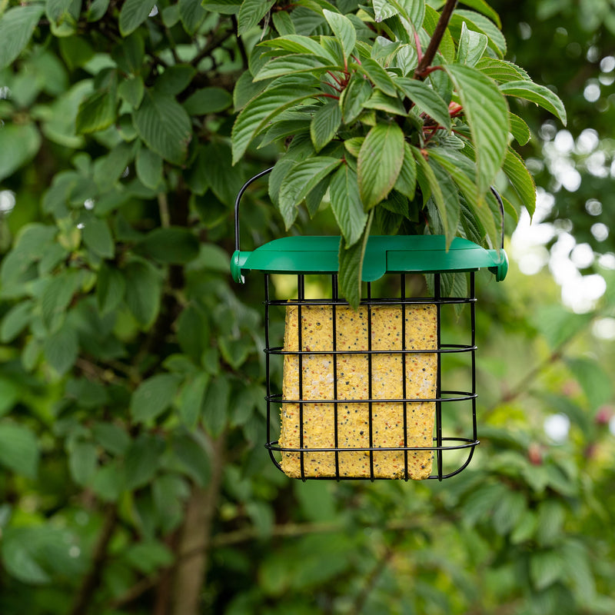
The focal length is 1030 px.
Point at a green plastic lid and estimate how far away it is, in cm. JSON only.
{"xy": [373, 258], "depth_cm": 67.0}
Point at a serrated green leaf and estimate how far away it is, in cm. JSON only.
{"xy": [483, 122], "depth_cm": 58.6}
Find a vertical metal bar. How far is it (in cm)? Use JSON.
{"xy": [438, 377], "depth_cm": 74.6}
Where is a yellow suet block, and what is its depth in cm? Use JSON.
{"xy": [359, 390], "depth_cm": 70.3}
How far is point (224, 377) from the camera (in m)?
0.93
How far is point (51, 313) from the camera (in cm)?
93.1
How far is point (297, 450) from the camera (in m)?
0.70
